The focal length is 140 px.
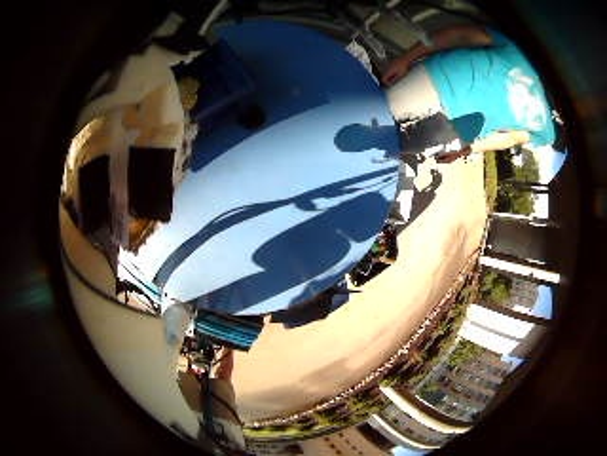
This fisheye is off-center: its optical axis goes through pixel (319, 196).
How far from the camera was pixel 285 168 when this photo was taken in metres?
0.34

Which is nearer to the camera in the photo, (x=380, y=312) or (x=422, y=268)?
(x=380, y=312)

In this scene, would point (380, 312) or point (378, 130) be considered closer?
point (378, 130)

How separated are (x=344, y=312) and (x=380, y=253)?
36.23 inches

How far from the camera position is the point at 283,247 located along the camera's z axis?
362 mm

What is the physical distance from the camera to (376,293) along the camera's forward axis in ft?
5.49

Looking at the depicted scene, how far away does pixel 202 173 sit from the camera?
0.27 metres

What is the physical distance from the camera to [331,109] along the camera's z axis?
37.2 cm

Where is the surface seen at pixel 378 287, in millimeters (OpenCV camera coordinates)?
(800, 1015, 1671)

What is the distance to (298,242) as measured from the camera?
377 mm

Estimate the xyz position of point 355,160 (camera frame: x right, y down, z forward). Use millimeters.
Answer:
(117, -155, 423)

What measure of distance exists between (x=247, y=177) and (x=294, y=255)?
0.23 metres

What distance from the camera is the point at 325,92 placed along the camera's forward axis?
14.14 inches

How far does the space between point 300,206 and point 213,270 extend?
282mm

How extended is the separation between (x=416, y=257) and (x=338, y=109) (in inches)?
96.69

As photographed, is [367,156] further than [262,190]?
Yes

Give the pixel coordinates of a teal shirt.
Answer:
(478,86)

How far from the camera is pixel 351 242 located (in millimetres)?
447
